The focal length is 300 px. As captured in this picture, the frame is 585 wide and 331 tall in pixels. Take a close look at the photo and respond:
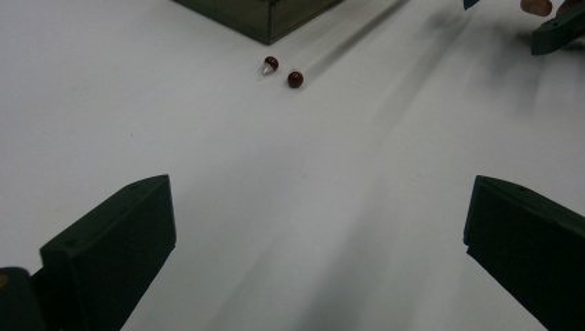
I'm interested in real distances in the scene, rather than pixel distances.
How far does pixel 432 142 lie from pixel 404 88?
0.056 m

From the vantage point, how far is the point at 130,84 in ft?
0.670

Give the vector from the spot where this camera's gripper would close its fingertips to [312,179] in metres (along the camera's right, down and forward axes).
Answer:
(0.002, 0.001, 0.059)

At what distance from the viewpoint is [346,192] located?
0.556ft

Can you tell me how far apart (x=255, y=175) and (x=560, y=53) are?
336mm

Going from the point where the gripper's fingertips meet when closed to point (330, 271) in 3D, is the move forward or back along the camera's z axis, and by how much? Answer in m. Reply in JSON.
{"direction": "forward", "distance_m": 0.028}

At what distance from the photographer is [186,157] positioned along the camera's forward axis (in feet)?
0.566

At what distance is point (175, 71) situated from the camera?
0.715 ft

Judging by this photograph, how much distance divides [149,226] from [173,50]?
198 mm

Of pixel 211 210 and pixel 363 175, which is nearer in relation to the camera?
pixel 211 210

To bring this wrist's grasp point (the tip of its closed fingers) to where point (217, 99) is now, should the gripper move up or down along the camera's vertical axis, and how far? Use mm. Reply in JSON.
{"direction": "up", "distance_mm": 52}

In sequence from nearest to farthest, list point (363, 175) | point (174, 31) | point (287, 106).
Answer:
point (363, 175) < point (287, 106) < point (174, 31)

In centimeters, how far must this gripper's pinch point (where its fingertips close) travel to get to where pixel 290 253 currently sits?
4.8

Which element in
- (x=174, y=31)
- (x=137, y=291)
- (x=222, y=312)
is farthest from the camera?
(x=174, y=31)

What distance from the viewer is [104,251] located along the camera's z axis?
0.060 meters

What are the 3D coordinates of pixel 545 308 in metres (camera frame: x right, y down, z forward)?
(0.057, 0.032, 0.067)

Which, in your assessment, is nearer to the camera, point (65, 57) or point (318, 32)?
point (65, 57)

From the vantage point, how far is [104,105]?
19.0 centimetres

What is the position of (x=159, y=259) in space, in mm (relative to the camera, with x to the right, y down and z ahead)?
(-35, 25, 79)

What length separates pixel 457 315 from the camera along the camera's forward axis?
13.5cm

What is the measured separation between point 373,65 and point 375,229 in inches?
5.89

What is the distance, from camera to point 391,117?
0.693 ft

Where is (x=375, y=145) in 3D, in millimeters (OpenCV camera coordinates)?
(54, -13, 194)

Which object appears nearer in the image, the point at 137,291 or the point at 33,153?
the point at 137,291

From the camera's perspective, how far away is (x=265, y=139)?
0.187 m

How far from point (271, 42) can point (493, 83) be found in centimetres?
19.1
